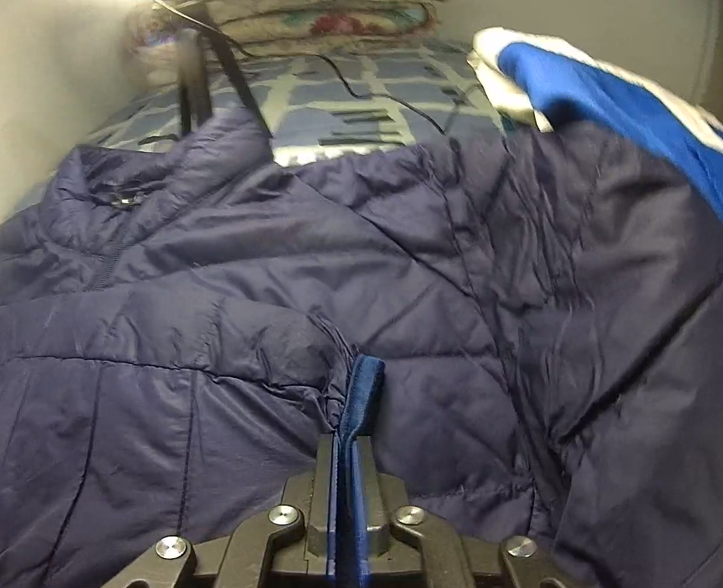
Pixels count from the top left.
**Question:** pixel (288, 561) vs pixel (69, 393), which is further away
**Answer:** Pixel (69, 393).

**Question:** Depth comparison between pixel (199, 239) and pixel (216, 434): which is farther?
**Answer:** Pixel (199, 239).

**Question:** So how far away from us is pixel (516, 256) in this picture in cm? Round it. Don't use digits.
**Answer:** Sixteen centimetres.

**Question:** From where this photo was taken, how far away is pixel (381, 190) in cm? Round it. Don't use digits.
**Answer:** Twenty centimetres.

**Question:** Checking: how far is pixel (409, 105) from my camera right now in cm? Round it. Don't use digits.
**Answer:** Thirty-nine centimetres.

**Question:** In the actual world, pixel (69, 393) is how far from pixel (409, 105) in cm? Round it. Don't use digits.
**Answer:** Forty-three centimetres.

